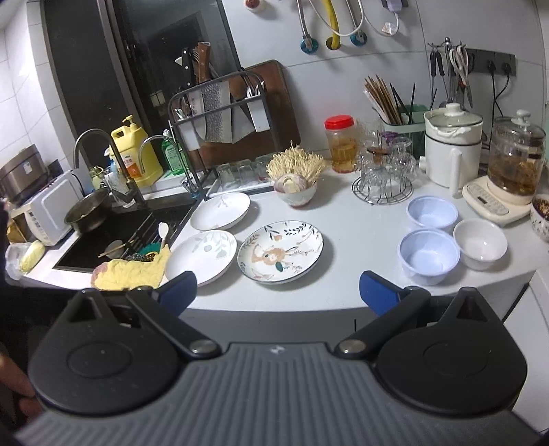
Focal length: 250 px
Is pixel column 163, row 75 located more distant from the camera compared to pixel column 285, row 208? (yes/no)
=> Yes
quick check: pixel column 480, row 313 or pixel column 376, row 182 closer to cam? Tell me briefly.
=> Should be pixel column 480, row 313.
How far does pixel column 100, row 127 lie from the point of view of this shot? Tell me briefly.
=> 104.9 centimetres from the camera.
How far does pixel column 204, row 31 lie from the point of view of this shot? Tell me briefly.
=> It's 75.0 centimetres away.
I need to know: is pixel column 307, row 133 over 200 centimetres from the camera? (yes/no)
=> No
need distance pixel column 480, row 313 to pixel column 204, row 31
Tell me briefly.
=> Best guess: 104.6 centimetres.
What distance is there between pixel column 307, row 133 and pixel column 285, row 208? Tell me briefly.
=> It comes to 29.7 centimetres.
